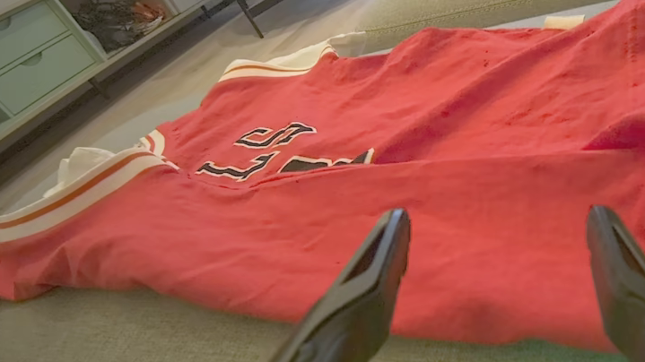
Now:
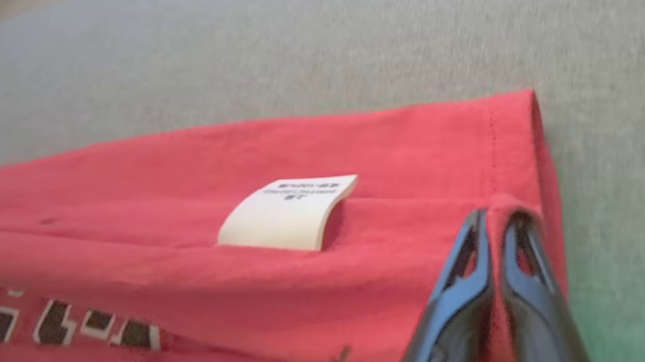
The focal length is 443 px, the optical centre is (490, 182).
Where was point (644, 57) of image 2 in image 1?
out of view
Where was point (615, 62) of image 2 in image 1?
out of view
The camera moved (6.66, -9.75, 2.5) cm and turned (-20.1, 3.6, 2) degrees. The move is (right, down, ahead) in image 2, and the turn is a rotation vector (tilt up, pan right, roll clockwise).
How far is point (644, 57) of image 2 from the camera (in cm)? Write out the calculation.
In image 1: out of view, so can't triangulate
Depth ~ 16.5 cm
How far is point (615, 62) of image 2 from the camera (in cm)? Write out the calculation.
In image 1: out of view, so can't triangulate
Depth ~ 16.7 cm
